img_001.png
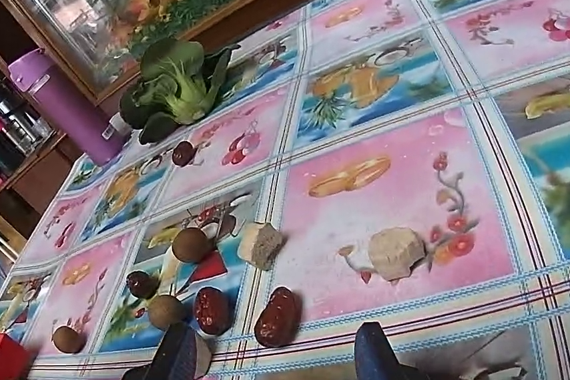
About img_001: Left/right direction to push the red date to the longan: left.
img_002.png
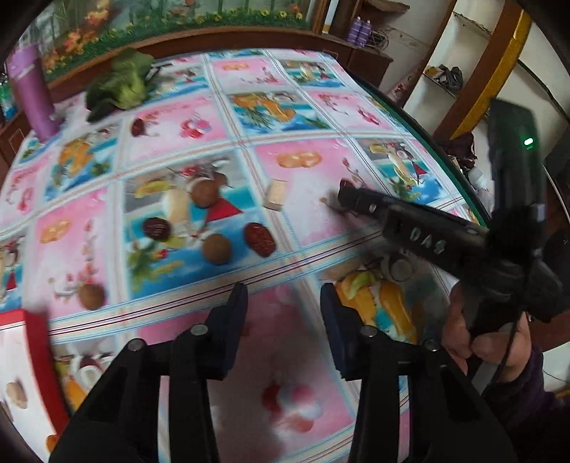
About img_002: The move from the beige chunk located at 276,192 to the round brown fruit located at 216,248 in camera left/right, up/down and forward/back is 0.041 m to the left, 0.045 m down and 0.030 m back.
